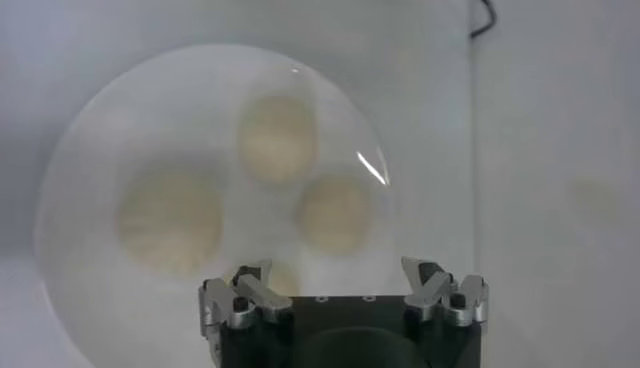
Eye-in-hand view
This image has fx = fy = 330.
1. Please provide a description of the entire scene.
A round, pale plate holding several round, beige items rests on a light-coloured surface. A black and silver gripper is visible at the bottom of the view, and a short section of dark cable appears near the top. The image is hazy and somewhat blurred.
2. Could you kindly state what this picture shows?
The picture shows a hazy view from above of a robotic gripper near a pale plate bearing several round, beige items.
3. Range to the surface at column 22, row 338?
The estimated depth of the surface at column 22, row 338 from the camera is 231 mm.
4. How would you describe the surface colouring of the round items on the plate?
Plain, pale beige
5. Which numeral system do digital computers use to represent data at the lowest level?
The binary system
6. how far is the plate located at column 120, row 130 from the surface at column 22, row 338 in real life
Going straight from the surface at column 22, row 338 to the plate located at column 120, row 130 covers 162 mm.
7. Could you work out the distance between the surface at column 48, row 316 and the surface at column 50, row 232?
The distance from the surface at column 48, row 316 to the surface at column 50, row 232 is 61 mm.
8. Work out how far the plate located at column 120, row 130 is from the camera's viewpoint.
The plate located at column 120, row 130 has a depth from the camera of 262 mm.
